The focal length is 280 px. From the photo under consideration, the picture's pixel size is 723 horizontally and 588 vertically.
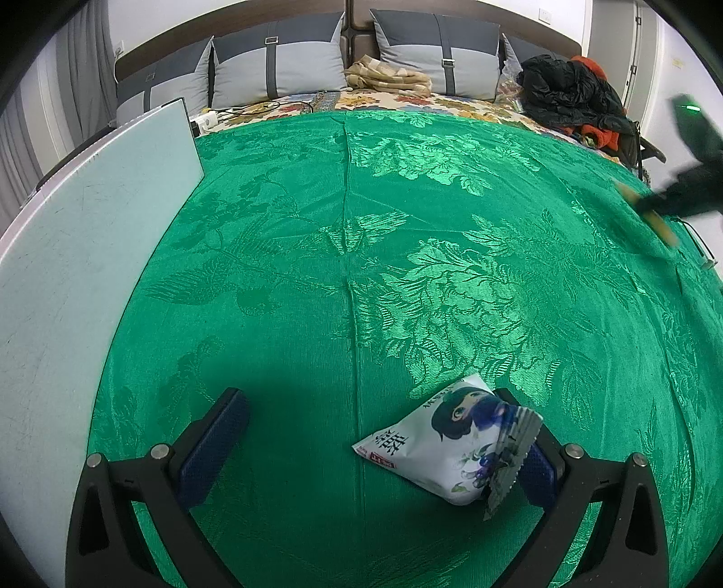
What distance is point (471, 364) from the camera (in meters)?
0.121

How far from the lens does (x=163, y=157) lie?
16.9cm

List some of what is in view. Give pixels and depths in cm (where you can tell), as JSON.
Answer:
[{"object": "pale blue board", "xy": [81, 253]}, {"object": "green bedspread", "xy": [361, 253], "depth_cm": 16.4}, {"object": "white snack pouch", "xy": [457, 445], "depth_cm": 7.5}, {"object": "folded beige blanket", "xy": [388, 78], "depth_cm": 75.2}]

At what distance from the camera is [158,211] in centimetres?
17.6

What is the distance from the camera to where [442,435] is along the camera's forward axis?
0.079 m

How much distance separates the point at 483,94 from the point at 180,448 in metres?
1.352

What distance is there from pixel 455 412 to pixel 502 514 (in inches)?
2.24

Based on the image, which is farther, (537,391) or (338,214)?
(338,214)

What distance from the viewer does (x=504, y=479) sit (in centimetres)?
6.8

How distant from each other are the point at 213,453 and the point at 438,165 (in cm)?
28.0

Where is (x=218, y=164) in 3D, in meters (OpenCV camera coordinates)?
(-0.172, -0.173, 0.263)

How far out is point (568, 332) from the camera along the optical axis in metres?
0.129

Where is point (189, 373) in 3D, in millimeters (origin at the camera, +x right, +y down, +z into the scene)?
(-88, 31, 117)

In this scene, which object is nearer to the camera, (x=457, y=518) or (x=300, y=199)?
(x=457, y=518)

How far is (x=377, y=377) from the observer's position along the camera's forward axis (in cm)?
11.8

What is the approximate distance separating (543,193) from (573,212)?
0.121 ft

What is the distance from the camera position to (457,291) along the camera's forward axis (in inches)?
5.78
